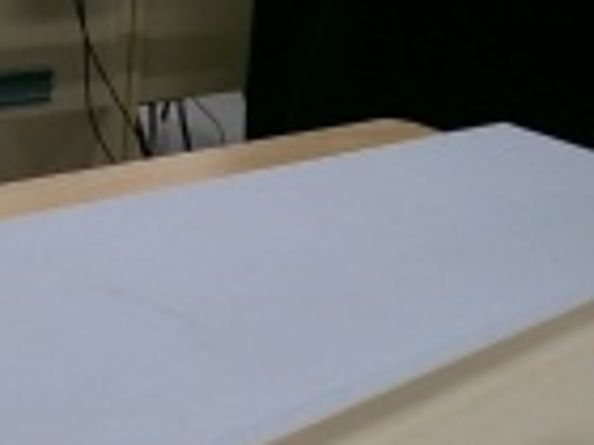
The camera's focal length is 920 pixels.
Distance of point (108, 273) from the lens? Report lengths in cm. 41.7 cm
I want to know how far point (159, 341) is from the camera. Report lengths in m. 0.366 m
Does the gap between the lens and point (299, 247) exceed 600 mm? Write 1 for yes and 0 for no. 0
